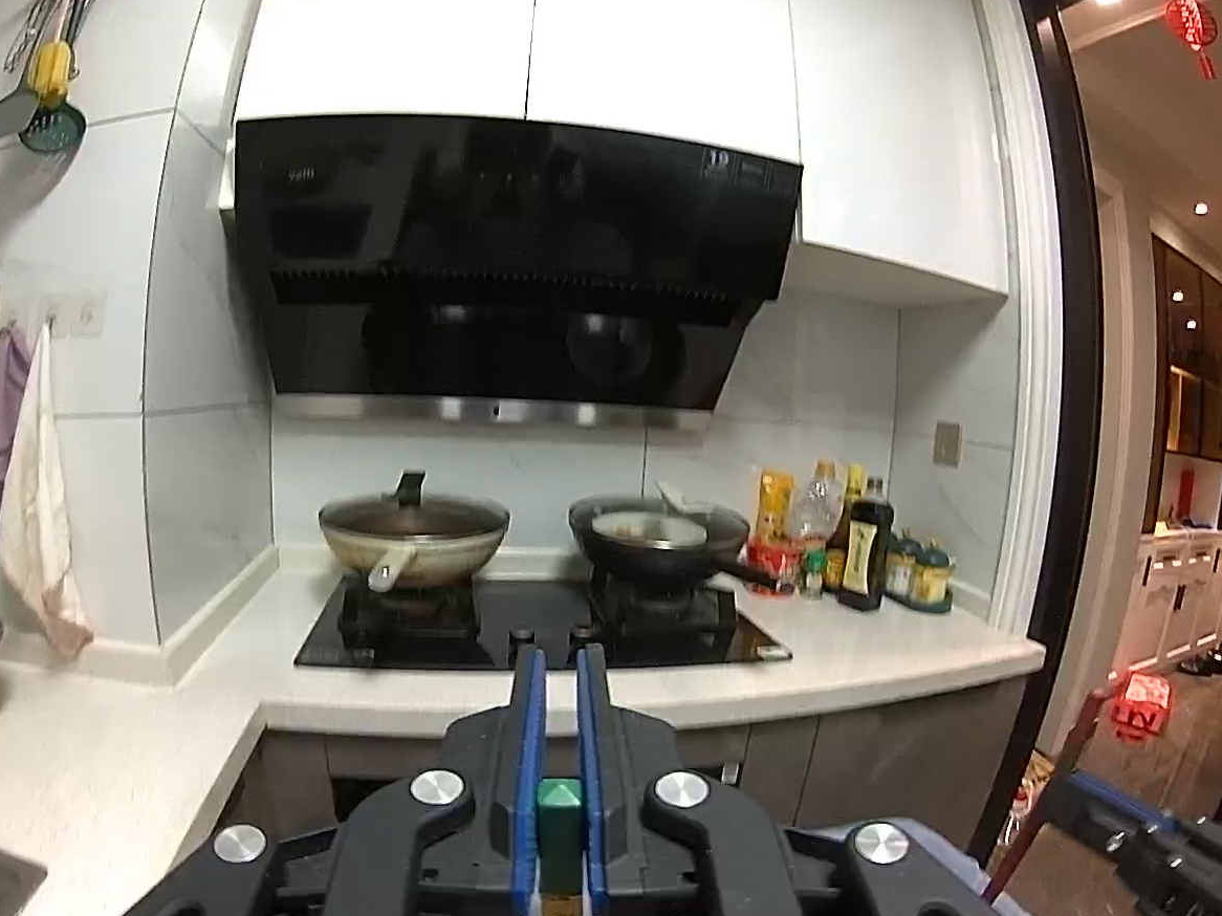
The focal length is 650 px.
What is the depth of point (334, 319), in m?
1.08
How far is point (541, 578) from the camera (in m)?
1.32
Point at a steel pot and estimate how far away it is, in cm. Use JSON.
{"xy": [405, 538], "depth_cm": 94.1}
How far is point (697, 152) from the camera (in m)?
0.87
